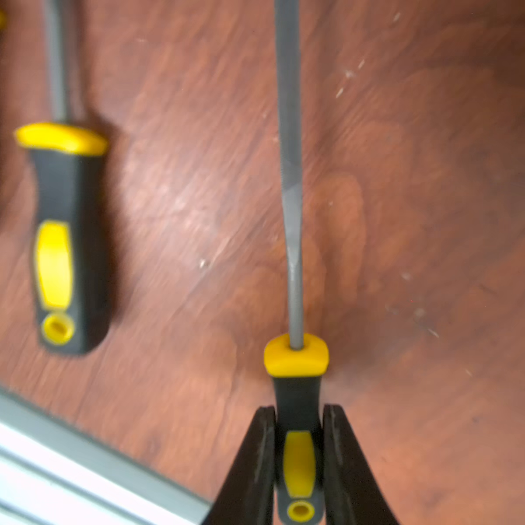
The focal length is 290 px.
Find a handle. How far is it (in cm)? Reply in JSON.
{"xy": [71, 272], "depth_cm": 8.1}
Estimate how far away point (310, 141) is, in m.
0.08
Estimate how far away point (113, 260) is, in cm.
9.1
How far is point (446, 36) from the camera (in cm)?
7.4
